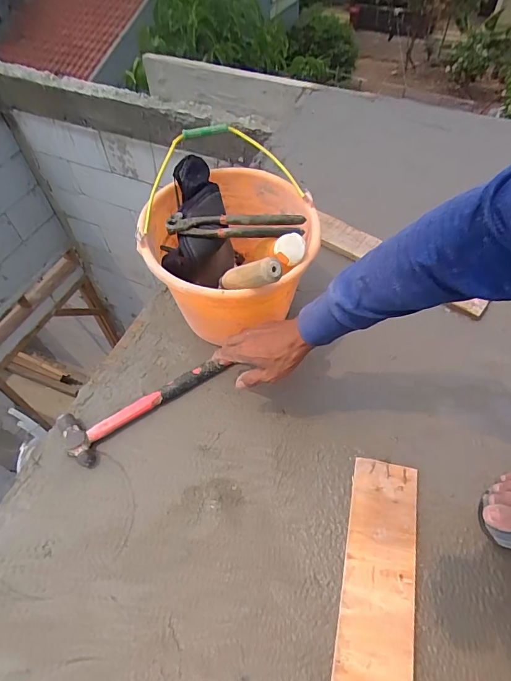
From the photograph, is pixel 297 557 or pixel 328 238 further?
pixel 328 238

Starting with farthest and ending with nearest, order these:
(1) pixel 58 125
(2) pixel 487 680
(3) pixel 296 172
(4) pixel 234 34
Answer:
(4) pixel 234 34, (1) pixel 58 125, (3) pixel 296 172, (2) pixel 487 680

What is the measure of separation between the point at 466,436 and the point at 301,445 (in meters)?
0.254

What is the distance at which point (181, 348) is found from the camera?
30.75 inches

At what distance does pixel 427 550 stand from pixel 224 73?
141.1cm

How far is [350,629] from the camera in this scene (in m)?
0.517

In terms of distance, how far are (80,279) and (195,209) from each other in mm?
2024

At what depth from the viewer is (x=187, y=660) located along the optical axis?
511 millimetres

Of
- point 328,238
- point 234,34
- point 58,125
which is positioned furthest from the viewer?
point 234,34

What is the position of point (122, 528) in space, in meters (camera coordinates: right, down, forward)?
(-0.192, 0.271, 0.601)

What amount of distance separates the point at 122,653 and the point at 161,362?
1.396 feet

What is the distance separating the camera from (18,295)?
218.0 cm

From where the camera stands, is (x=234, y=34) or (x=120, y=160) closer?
(x=120, y=160)

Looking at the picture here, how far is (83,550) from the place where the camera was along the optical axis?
0.587 meters

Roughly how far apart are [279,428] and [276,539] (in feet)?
0.543

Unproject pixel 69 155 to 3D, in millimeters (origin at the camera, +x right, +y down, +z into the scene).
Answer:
(-790, -788, 1774)

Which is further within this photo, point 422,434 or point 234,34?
point 234,34

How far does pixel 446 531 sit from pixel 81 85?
1.752m

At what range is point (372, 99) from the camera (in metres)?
1.237

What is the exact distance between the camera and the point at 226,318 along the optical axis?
2.174 feet

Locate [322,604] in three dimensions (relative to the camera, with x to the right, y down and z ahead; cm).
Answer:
(8.7, 34.4, 54.3)

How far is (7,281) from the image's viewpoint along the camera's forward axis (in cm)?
206.2

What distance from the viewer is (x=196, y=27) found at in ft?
6.119
